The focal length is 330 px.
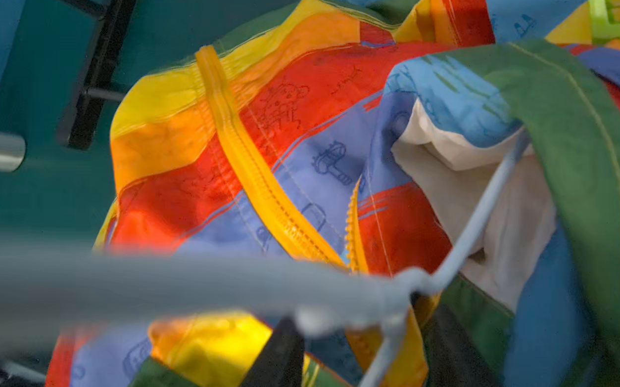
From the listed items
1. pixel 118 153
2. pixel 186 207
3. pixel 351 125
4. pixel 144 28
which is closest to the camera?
pixel 351 125

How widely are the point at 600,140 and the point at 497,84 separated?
0.031m

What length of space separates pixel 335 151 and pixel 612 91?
0.364 ft

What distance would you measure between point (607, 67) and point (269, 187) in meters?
0.143

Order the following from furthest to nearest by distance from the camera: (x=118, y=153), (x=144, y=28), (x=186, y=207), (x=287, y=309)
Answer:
(x=144, y=28) > (x=118, y=153) > (x=186, y=207) > (x=287, y=309)

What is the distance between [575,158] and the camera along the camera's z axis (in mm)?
75

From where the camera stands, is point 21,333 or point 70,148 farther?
point 70,148

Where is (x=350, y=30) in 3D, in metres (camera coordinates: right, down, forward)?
(0.028, -0.106, 0.217)

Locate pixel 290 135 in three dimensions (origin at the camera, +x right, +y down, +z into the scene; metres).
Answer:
(-0.009, -0.030, 0.177)

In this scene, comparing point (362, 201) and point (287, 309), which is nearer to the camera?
point (287, 309)

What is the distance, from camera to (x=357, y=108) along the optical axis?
0.545 feet

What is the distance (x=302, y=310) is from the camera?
92 mm

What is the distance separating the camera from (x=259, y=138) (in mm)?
186

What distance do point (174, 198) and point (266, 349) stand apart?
0.447ft

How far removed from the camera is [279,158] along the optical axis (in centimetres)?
17.5

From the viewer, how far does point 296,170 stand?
16.9cm

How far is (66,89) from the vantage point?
48.6cm

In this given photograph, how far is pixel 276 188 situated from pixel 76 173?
39.2 centimetres

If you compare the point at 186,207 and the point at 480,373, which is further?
the point at 186,207

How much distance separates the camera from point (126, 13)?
450mm

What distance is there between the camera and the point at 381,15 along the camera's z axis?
0.983 ft

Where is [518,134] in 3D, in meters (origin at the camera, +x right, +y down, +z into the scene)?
(0.064, -0.017, 0.091)

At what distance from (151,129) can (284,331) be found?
185 millimetres
